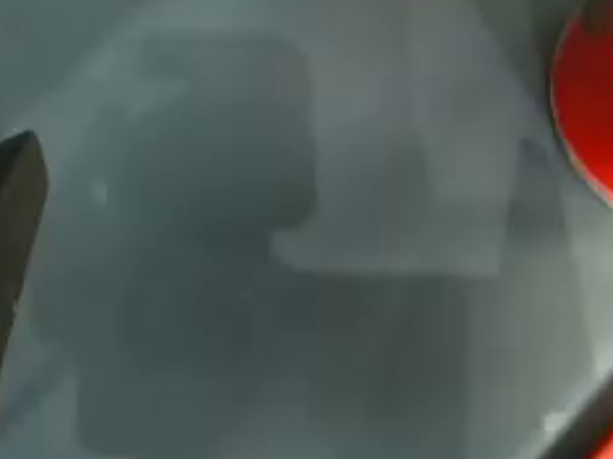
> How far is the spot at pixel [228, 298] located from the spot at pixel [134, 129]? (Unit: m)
0.046 m
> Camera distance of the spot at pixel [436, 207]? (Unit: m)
0.191 m
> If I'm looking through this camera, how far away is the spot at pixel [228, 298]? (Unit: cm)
18.9 cm
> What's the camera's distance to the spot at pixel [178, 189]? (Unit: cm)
19.6 cm
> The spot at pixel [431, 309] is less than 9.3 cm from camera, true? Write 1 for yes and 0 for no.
0
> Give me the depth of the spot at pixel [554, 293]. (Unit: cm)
18.4 cm
